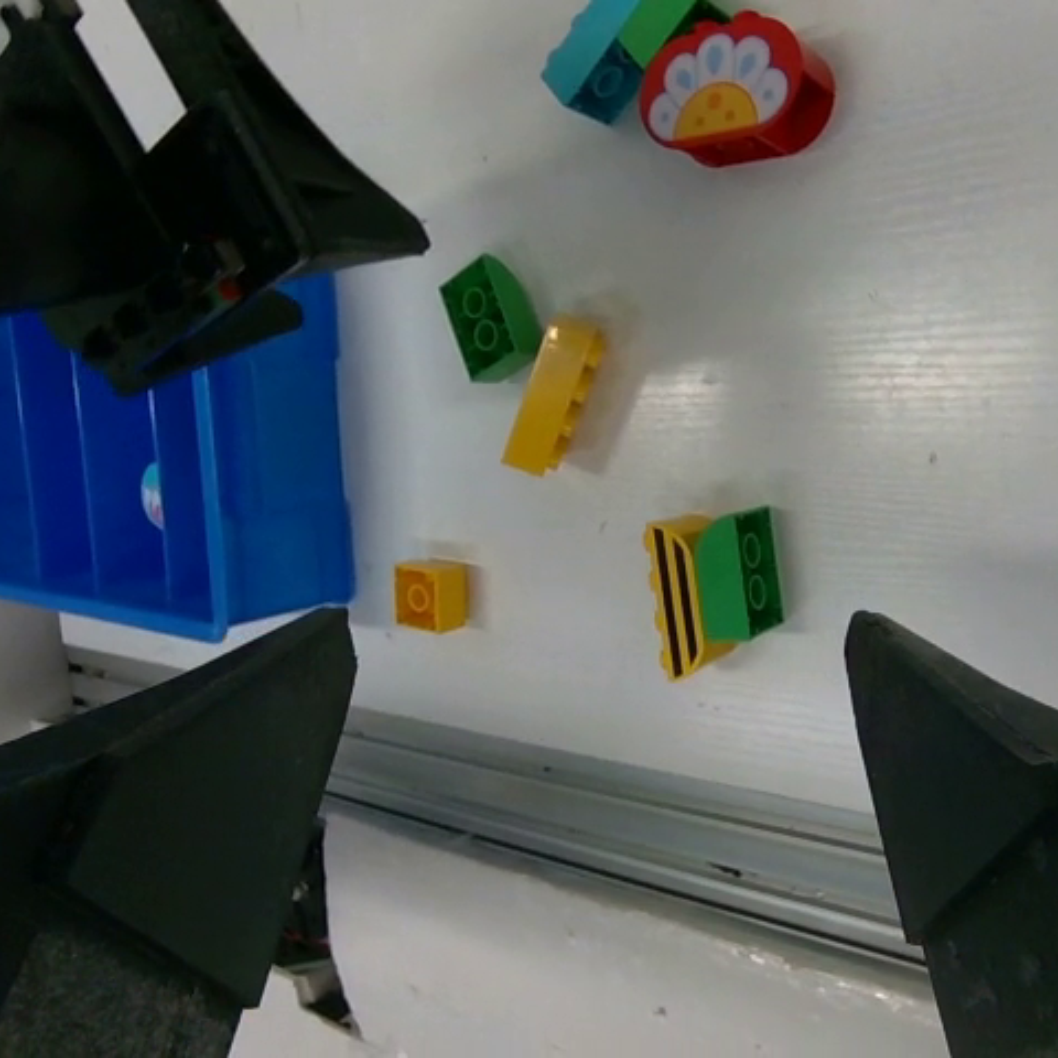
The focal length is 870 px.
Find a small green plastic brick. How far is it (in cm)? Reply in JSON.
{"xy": [494, 325], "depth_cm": 38.0}
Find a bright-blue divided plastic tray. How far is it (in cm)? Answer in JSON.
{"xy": [45, 457], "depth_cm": 57.2}
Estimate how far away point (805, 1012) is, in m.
0.35
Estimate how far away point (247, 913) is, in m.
0.11
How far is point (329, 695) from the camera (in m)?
0.14
